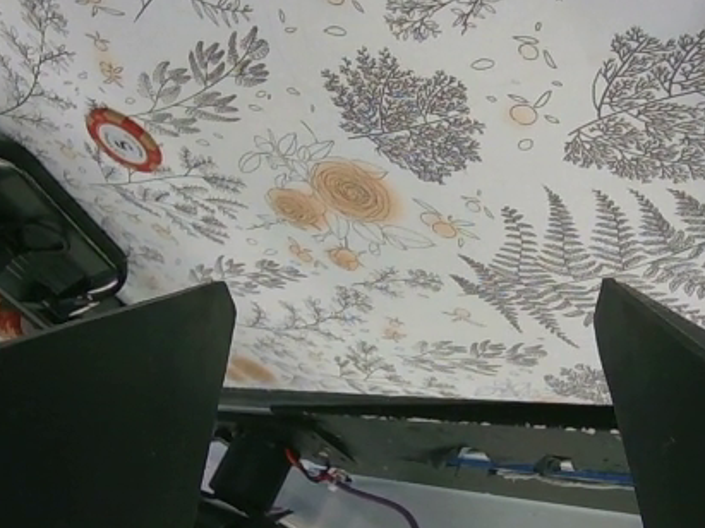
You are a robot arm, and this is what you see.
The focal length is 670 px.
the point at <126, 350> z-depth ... 10.9 cm
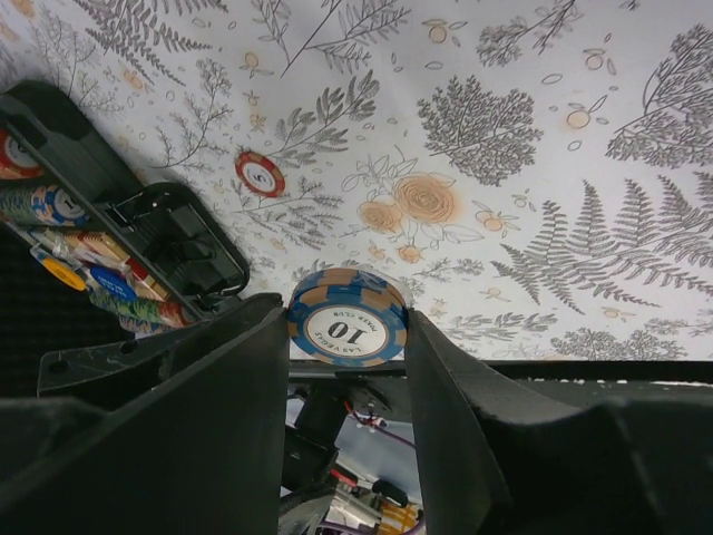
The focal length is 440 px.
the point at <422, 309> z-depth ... 36.8 cm
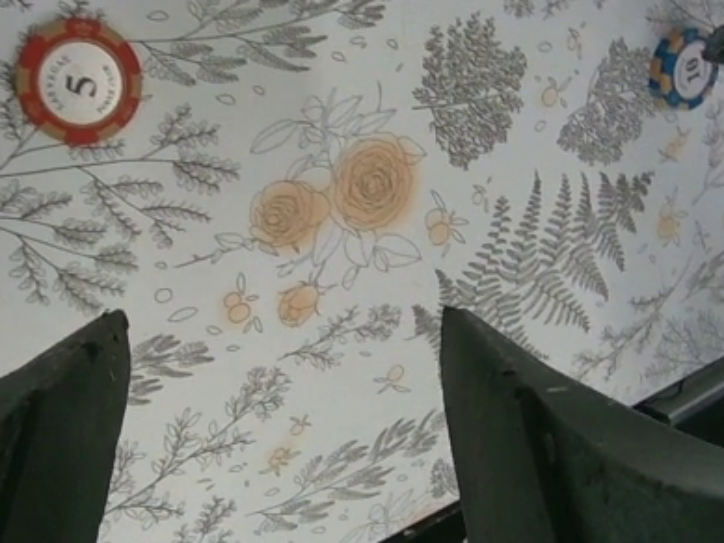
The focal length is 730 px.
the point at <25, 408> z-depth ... 9.2 cm
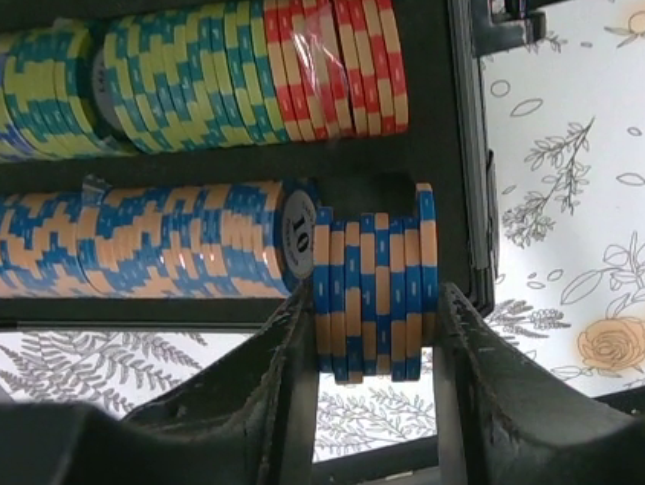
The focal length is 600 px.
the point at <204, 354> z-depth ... 30.0 cm
